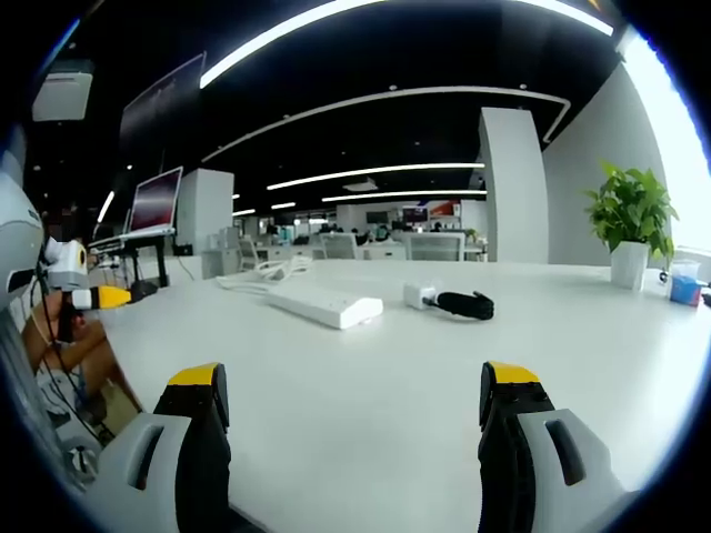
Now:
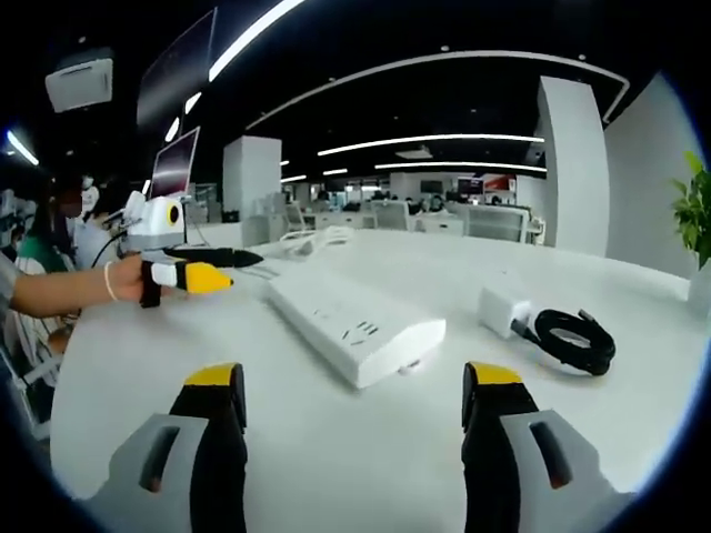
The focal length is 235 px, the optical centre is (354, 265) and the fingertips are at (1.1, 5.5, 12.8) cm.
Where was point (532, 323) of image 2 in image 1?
[436, 298]
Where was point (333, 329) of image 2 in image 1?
[321, 306]
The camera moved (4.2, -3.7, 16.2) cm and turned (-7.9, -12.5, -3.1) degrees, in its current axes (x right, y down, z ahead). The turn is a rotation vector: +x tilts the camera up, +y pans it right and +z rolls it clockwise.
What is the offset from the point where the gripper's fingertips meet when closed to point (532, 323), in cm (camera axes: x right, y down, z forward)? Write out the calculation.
Match in image 1: (436, 298)
Lens distortion: too large to triangulate
Estimated depth ≈ 17.4 cm
Right of the camera ≈ 17.3 cm
Down from the camera ≈ 5.7 cm
From the fingertips = (right, down, depth) - fingertips = (17.3, 5.7, 17.4) - (1.1, 5.5, 12.8) = (16.2, 0.2, 4.6) cm
Between the fingers? no
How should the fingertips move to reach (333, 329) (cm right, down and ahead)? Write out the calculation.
Match in image 1: (321, 306)
Lens distortion: small
Without the rotation = (321, 306) rotated by (7.9, 12.5, 3.1) degrees = (371, 272)
Parallax in y = 272 - 329 = -57 px
Pixels from centre = 272 - 265 = 7 px
Depth = (focal length * move down - pixels from centre * move ahead) / parallax = (235 * (-3.7) - 7 * 16.2) / (-57) = (-869.5 - 113.4) / (-57) = -982.9 / (-57) = 17.2 cm
Right of the camera = (x - centre x) * depth / focal length = (333 - 354) * 17.2 / 235 = -1.5 cm
Down from the camera = (y - centre y) * depth / focal length = (329 - 265) * 17.2 / 235 = 4.7 cm
From the fingertips = (right, down, depth) - fingertips = (-1.5, 4.7, 17.2) - (1.1, 5.5, 12.8) = (-2.6, -0.8, 4.4) cm
Between the fingers? no
